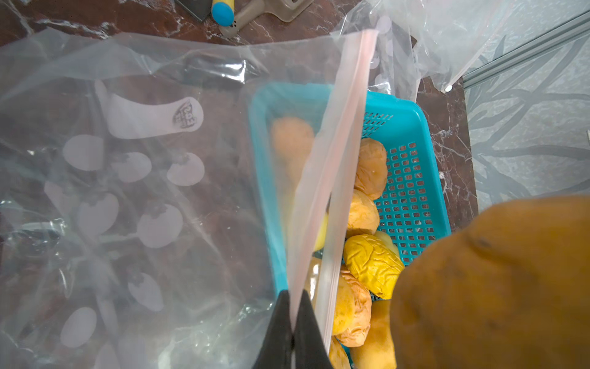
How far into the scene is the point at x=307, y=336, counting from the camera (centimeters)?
6.7 cm.
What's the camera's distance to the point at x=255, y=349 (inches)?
9.3 in.
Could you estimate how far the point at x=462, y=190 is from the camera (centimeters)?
53.9 cm.
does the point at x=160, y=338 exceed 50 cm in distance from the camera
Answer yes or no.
No.
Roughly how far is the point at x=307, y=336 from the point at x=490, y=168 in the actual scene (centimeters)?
79.9 cm.
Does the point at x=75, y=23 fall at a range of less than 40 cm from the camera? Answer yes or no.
Yes.
